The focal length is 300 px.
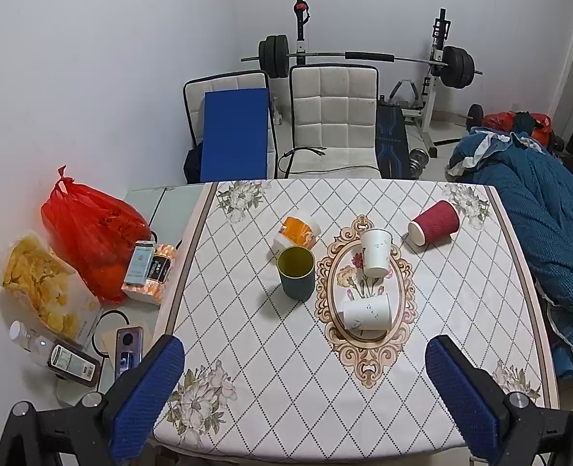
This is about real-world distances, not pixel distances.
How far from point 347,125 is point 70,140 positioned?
1166 millimetres

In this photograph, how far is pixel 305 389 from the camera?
48.6cm

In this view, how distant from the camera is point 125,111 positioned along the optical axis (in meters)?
0.833

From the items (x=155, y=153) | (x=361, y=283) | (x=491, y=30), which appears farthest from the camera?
(x=491, y=30)

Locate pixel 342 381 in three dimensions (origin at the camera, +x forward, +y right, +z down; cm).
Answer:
(48.8, 10.0, 27.3)

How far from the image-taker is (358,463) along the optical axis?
39.8 cm

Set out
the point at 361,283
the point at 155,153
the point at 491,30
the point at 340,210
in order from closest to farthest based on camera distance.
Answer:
the point at 361,283 → the point at 340,210 → the point at 155,153 → the point at 491,30

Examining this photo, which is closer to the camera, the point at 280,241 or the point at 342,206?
the point at 280,241

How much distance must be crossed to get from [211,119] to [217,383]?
1101 mm

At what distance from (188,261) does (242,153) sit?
68.7 centimetres

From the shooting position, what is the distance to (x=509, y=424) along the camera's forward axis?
0.055 metres

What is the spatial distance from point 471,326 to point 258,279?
482mm

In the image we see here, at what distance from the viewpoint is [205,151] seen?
125.1 cm

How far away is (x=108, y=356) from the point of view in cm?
55.1

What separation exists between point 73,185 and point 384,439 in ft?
2.679

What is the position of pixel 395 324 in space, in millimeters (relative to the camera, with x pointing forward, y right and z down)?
(545, 217, 183)

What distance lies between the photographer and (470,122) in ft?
7.131

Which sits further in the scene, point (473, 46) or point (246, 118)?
point (473, 46)

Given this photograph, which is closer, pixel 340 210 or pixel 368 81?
pixel 340 210

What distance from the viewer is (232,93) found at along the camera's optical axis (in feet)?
3.960

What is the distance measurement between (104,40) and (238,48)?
1.520 meters

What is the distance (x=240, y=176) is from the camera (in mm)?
1239

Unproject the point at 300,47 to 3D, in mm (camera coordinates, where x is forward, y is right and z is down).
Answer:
(1779, 78, -1297)
